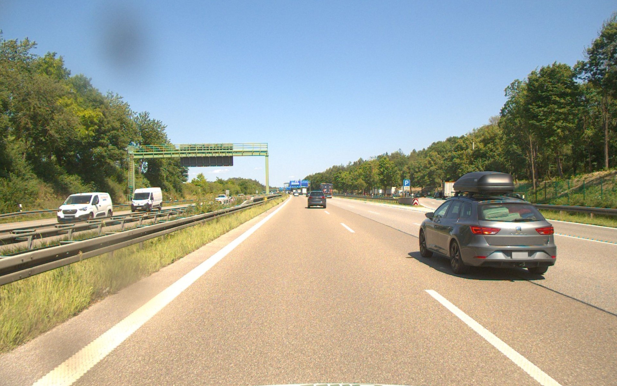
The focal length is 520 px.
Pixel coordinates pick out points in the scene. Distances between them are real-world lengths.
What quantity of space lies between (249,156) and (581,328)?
74.4 m

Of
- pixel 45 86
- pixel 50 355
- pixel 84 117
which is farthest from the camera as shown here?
pixel 84 117

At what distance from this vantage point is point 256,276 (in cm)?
993

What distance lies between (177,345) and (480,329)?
11.3 ft

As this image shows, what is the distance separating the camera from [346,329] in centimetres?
608

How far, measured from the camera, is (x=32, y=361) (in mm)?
4854

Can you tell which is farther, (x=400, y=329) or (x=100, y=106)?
(x=100, y=106)

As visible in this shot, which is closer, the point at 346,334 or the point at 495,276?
the point at 346,334

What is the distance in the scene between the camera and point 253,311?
704cm

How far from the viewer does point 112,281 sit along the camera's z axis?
812cm

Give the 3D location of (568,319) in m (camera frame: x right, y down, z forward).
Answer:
(3.31, 1.54, 6.63)

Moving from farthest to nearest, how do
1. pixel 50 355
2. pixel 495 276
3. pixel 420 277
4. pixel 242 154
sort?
pixel 242 154 → pixel 420 277 → pixel 495 276 → pixel 50 355

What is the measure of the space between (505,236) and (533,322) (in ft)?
5.80

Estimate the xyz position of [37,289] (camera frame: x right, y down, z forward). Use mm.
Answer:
(-3876, 1313, 7506)

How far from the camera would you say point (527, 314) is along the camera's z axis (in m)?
6.87

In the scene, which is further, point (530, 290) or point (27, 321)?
point (530, 290)

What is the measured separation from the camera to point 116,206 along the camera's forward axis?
114ft

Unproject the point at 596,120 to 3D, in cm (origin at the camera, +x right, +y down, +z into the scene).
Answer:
(4110, -988, 7384)

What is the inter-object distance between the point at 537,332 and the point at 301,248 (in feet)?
31.3

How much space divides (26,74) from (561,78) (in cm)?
5955

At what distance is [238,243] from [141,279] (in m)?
7.48

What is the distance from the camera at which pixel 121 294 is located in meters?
8.00

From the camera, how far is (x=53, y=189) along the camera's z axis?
59.5 meters
